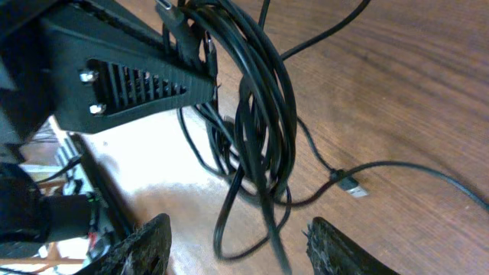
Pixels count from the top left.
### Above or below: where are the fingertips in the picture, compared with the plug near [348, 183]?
Below

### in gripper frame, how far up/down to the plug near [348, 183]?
4.8 centimetres down

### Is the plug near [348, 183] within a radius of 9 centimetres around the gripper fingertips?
No

